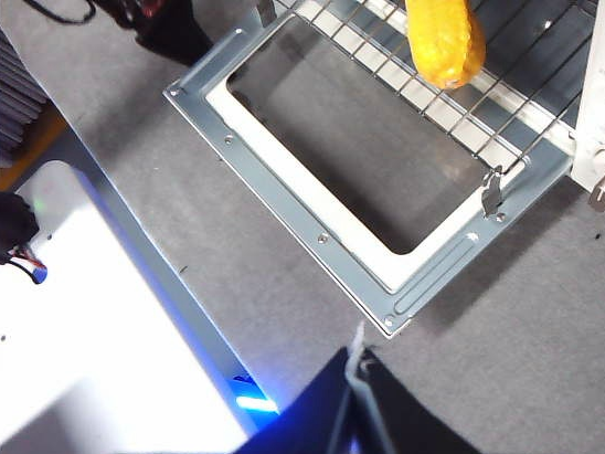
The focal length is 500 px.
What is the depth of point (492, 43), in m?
0.388
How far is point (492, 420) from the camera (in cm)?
33.6
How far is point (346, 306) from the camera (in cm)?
38.6
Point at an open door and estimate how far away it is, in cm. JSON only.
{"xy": [326, 238], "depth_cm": 35.8}
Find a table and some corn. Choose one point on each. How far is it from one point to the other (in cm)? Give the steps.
Table: at (590, 366), depth ≈ 32.6 cm
Corn: at (445, 39), depth ≈ 28.5 cm
Gap across the image ≈ 21.9 cm
Depth gap = 32.6 - 28.5 = 4.1 cm
Total distance = sqrt(gap across the image^2 + depth gap^2) = sqrt(21.9^2 + 4.1^2) = 22.3 cm
